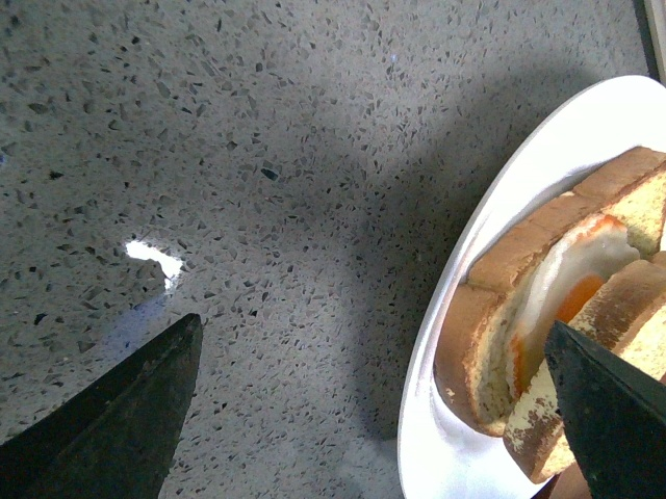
Prompt: Estimate the straight-line distance from the gripper tips to the fried egg. Report lengths in cm. Number only.
Response: 11.6

